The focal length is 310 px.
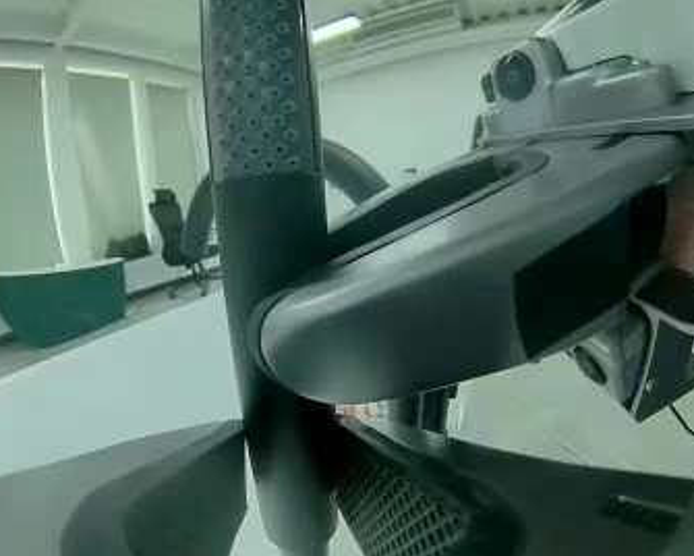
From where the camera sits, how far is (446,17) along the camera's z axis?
9.373 ft

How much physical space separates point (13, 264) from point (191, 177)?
2.490 m

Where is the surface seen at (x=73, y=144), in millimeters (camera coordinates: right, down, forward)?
(-2857, -1425, 2376)

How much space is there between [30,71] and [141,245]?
2.362 m

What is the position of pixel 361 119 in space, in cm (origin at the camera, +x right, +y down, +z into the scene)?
(26.6, -229.7, 428.7)

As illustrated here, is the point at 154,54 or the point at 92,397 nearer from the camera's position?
the point at 92,397

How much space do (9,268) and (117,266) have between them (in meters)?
1.206

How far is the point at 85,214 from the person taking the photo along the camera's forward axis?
2621mm

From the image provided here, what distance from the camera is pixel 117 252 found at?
2.955m

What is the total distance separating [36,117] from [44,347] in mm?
2356

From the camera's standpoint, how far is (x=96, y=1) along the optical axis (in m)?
1.562

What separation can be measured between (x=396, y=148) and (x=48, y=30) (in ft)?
14.505

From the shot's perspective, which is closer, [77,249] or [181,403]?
[181,403]

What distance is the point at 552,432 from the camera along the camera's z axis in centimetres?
106.9

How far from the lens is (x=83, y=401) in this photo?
1.644 feet

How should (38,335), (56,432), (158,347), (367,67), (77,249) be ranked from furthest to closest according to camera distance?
(367,67), (77,249), (38,335), (158,347), (56,432)

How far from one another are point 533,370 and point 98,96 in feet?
14.993

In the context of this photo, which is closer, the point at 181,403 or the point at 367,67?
the point at 181,403

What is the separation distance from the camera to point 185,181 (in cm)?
374.5

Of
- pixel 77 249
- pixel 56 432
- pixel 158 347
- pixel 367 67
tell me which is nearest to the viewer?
pixel 56 432

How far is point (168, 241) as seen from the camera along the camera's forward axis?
3.157 metres

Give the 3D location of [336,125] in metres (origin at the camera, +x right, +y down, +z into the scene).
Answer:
(-0.104, -2.303, 4.459)

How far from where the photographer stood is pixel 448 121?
12.748 feet
